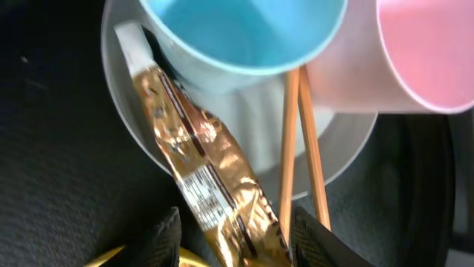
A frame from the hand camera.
For the pink cup @ <426, 52> to get to the shiny gold-brown wrapper @ <200, 156>, it must be dragged across the image to the left.
From the pale plate @ <333, 141>, the jaws are off to the left as seen in the photo.
Horizontal move in the image needed to bring the chopsticks @ <289, 148> to the pink cup @ <426, 52>: right.
